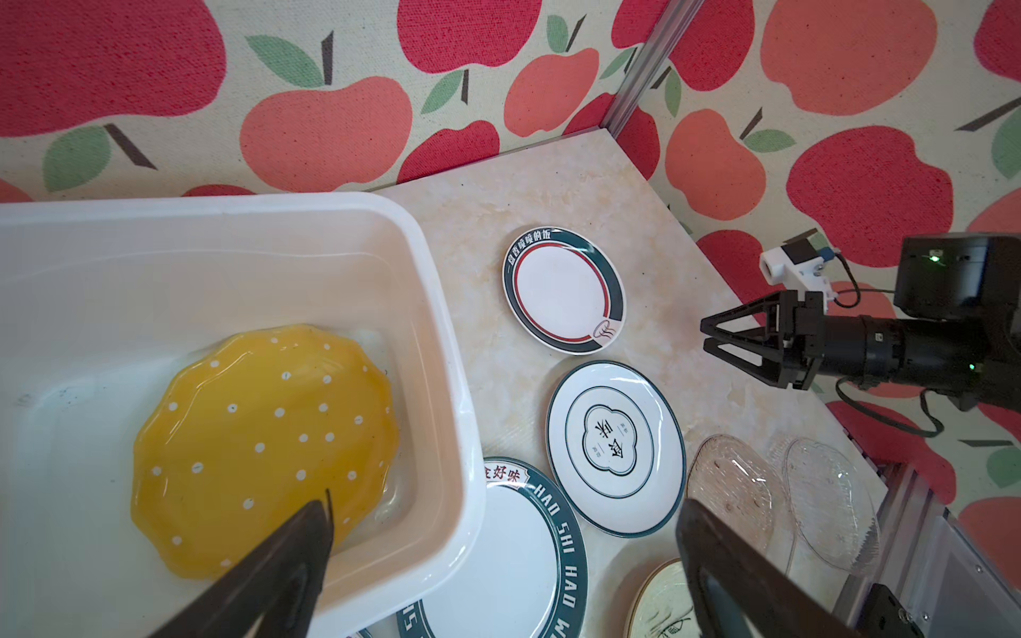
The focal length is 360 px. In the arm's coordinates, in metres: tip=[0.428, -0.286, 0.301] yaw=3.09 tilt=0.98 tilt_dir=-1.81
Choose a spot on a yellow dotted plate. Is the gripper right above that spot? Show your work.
Yellow dotted plate: at (259, 447)
Going straight down, the gripper lands at: (441, 518)
Gap right in the picture ≈ -0.140 m
Gap up in the picture ≈ 0.051 m
Picture right, in the arm's axes = (cos(yaw), sin(yaw)) = (cos(3.09), sin(3.09)) = (-0.999, 0.052)
Picture up, in the arm's axes = (-sin(yaw), cos(yaw)) = (-0.052, -0.999)
Move = gap right × picture right + gap up × picture up = -0.140 × (-0.999, 0.052) + 0.051 × (-0.052, -0.999) = (0.137, -0.058) m
Goal = tip + move = (0.428, -0.286) + (0.137, -0.058) = (0.565, -0.344) m
Distance to move = √(0.137² + (-0.058)²) = 0.149 m
Lined up (within 0.02 m)? 0.149 ≥ 0.02, so no
